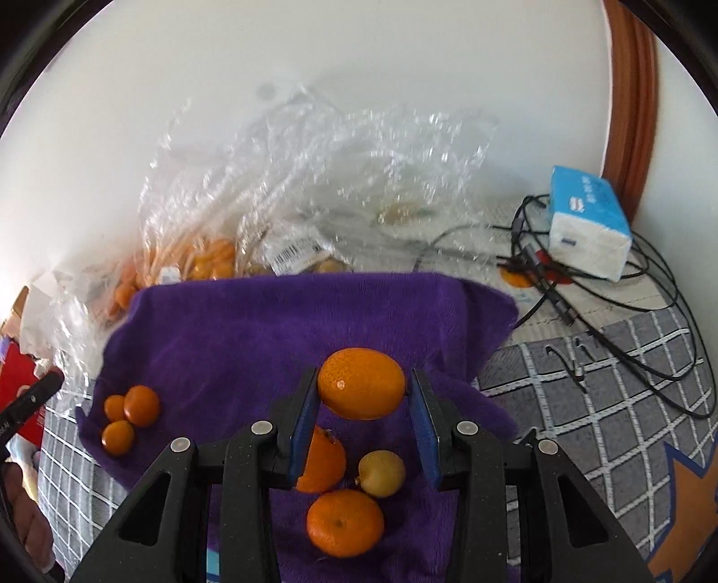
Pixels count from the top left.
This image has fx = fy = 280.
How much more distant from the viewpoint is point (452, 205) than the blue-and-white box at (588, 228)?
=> Looks like 7.0 cm.
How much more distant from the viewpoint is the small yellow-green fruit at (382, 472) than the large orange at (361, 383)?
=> Looks like 2.2 cm.
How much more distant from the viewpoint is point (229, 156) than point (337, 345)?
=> Looks like 3.8 cm.
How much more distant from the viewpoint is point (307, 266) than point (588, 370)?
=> Looks like 8.1 cm.
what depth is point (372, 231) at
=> Estimated at 24.9 cm.
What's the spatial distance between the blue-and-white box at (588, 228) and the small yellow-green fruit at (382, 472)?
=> It comes to 25.4 cm.
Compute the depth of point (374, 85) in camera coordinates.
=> Depth: 22.7 cm.
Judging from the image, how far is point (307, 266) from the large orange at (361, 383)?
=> Roughly 15.4 cm in a straight line.
